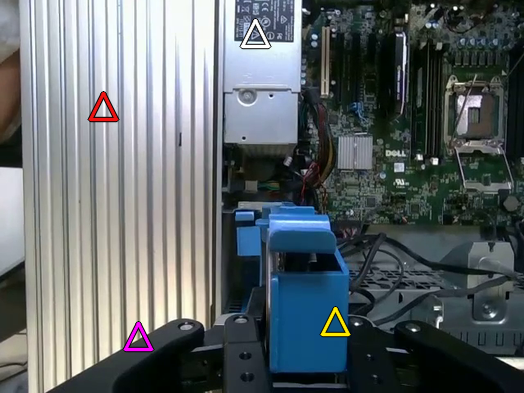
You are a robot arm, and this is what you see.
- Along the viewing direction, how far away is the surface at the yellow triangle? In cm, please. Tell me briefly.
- About 9.8cm from the camera.
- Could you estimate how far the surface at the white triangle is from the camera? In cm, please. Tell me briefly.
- 27.3cm or so.
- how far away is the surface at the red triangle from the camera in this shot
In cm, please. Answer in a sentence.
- I'd estimate 43.6cm.
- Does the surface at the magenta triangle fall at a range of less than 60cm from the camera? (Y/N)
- Y
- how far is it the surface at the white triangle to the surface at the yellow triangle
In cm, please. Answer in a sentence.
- They're about 25.2cm apart.
